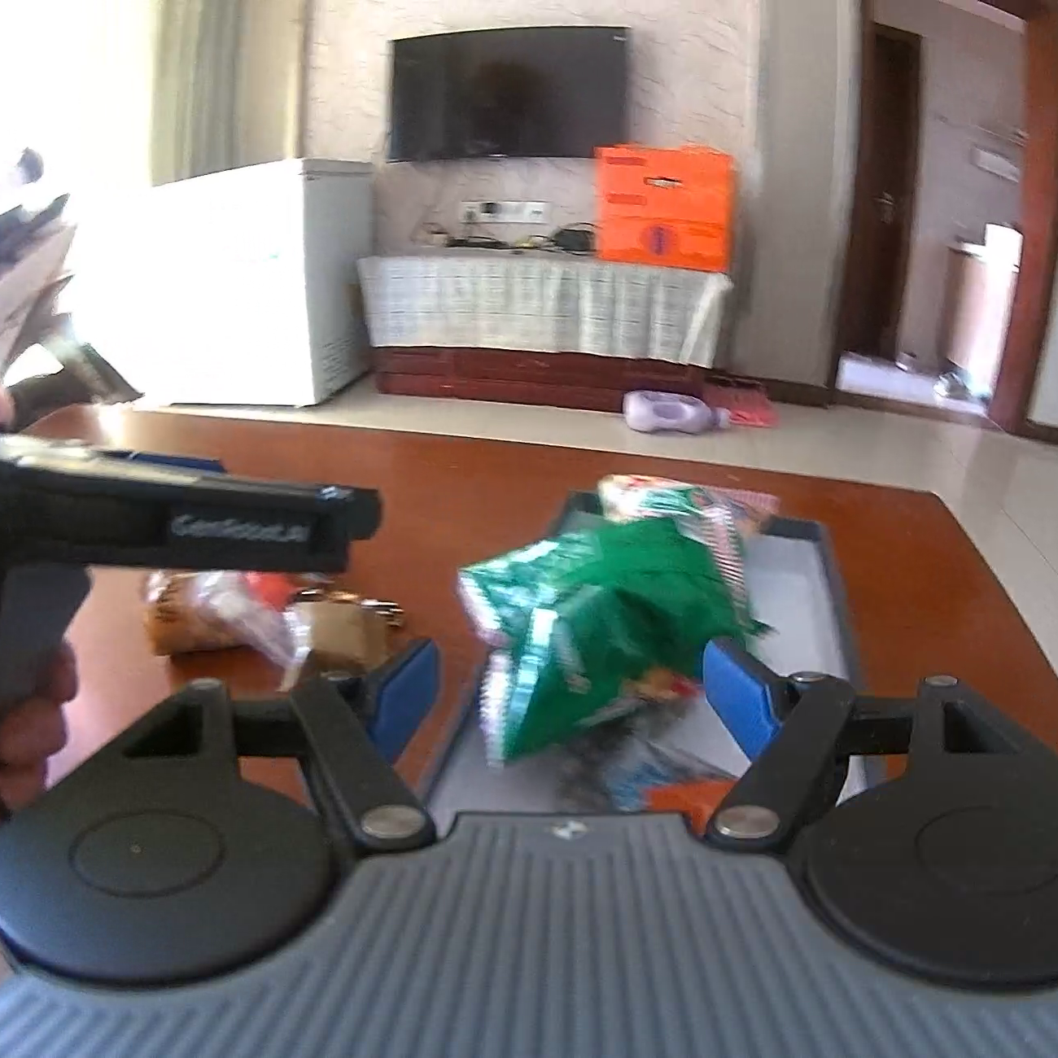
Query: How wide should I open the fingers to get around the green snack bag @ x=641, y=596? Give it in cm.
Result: Around 6.4 cm.
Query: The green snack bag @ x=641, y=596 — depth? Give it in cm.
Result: Around 20.9 cm.
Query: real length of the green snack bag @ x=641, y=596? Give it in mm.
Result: Around 103 mm.
